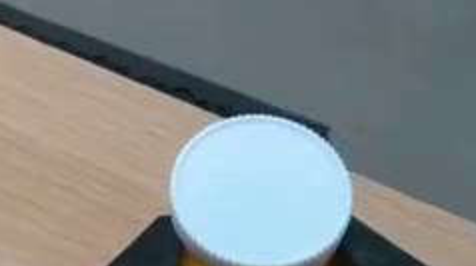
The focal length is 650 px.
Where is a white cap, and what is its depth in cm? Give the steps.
Position in the image: (263, 193)
Opposite edges: (173, 203), (351, 203)
Apparent size = 351 − 173 = 178 px
Real size ≈ 2.6 cm
Depth = focal length × real size ÷ apparent size = 650 × 2.6 ÷ 178 = 9.5 cm
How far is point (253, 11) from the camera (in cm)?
150.6
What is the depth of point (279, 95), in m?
1.365
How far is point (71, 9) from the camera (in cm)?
149.1
